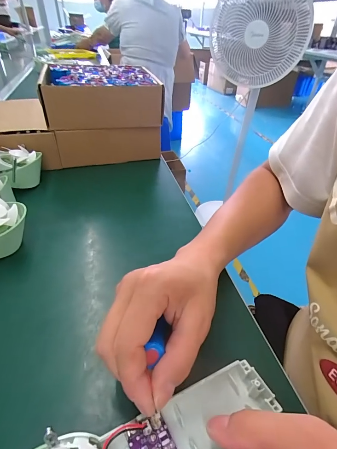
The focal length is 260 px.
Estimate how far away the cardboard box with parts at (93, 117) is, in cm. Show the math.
Opposite edges: (38, 94), (163, 94)
True size: about 24.9 cm
Size in pixels = 163 - 38 = 125 px
Depth = focal length * true size / size in pixels = 260 * 24.9 / 125 = 51.8 cm
